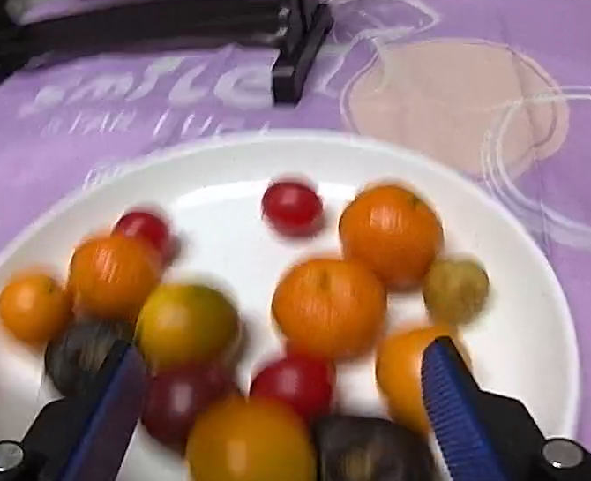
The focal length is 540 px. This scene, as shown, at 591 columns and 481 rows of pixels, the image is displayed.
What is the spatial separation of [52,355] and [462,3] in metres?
0.424

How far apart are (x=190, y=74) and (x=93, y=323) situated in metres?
0.265

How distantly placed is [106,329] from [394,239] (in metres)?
0.119

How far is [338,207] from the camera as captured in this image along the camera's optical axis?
266mm

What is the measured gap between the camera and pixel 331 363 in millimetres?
198

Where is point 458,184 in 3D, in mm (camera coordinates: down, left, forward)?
(-25, -73, 237)

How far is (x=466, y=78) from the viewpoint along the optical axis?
0.341 meters

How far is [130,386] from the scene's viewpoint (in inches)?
4.16

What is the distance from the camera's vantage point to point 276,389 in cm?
17.6

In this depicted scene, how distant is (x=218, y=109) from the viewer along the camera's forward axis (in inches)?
14.52

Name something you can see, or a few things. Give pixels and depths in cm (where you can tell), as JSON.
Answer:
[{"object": "white plate", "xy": [225, 176], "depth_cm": 28.3}, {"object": "red tomato", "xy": [143, 228]}]

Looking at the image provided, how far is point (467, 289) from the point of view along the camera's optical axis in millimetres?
200

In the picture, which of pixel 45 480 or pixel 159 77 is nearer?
pixel 45 480

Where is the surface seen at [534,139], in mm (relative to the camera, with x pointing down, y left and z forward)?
(-57, -139, 289)

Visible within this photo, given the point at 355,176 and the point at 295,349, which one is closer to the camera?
the point at 295,349

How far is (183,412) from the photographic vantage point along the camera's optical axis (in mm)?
162

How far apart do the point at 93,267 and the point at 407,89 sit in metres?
0.237

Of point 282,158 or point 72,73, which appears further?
point 72,73
